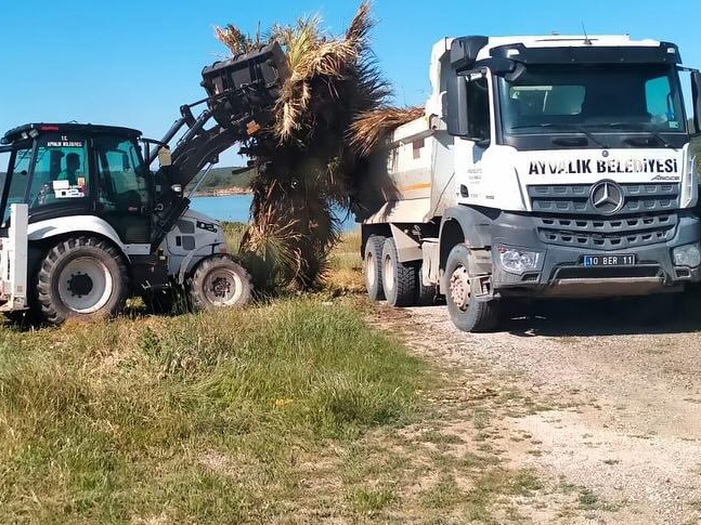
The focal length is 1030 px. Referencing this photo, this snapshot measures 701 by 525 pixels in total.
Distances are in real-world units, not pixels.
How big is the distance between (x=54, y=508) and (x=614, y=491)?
10.6 ft

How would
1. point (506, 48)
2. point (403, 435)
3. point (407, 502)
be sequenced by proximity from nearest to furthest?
1. point (407, 502)
2. point (403, 435)
3. point (506, 48)

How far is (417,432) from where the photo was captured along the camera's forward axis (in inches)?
304

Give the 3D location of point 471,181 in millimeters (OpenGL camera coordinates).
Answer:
(1391, 946, -12079)

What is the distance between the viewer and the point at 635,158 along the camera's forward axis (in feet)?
37.3

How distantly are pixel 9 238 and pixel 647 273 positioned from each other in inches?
298

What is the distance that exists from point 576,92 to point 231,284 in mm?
5305

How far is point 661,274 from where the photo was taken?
11.5 metres

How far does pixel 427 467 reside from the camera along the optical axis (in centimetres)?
680

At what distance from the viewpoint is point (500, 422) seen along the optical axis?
813 centimetres

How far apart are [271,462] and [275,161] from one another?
951 centimetres

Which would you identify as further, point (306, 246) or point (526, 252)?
point (306, 246)

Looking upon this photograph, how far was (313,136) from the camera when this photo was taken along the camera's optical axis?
51.6 feet

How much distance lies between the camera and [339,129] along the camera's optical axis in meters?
15.9

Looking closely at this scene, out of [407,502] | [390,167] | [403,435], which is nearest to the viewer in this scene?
[407,502]

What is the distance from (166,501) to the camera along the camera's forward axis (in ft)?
19.3

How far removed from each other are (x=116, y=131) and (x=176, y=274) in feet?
7.37

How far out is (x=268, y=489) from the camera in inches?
244

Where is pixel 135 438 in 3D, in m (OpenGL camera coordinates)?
(-1.46, -1.20, -7.00)

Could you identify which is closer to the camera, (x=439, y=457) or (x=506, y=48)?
(x=439, y=457)

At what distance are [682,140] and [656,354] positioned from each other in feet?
8.02

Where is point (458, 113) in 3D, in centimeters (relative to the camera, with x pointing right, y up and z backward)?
(122, 170, -1180)
